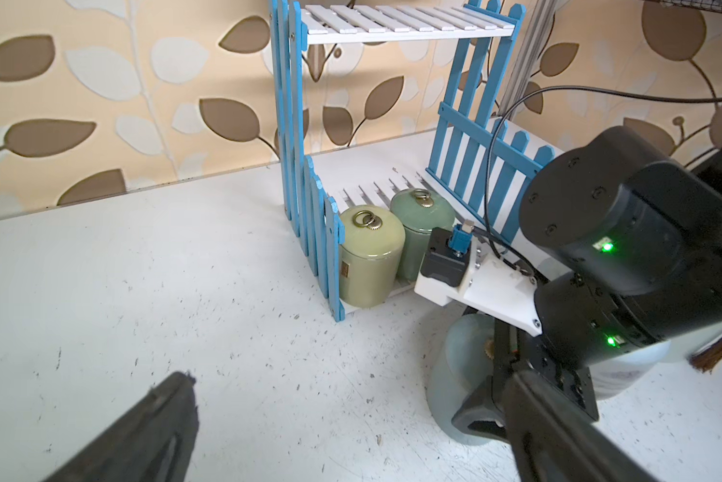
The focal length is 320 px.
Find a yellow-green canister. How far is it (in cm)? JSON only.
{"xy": [370, 262], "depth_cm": 33.6}
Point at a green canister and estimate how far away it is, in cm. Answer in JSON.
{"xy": [420, 222], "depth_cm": 37.5}
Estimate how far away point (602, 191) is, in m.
0.16
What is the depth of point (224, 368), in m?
0.34
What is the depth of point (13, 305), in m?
0.37
